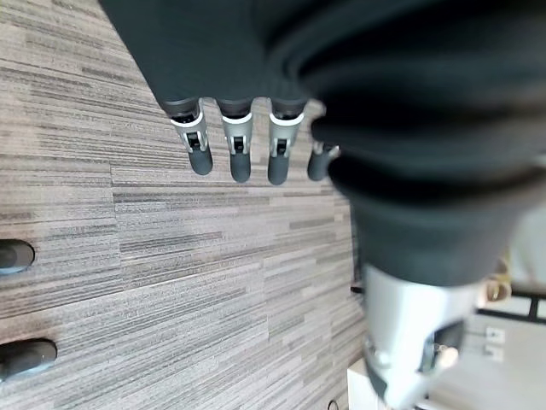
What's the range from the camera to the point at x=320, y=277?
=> Close to 103.2 centimetres.
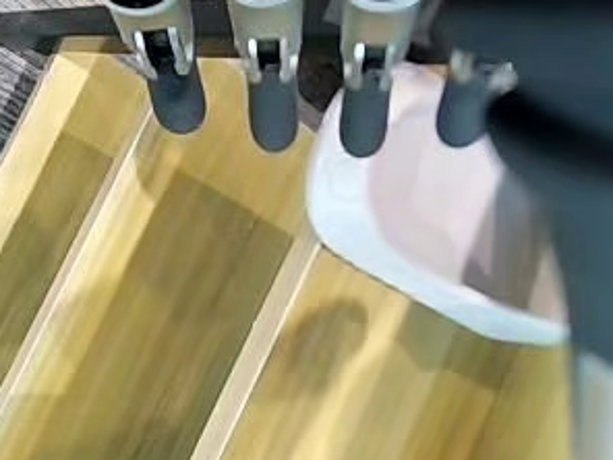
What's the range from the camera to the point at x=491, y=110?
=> Close to 6.8 centimetres.
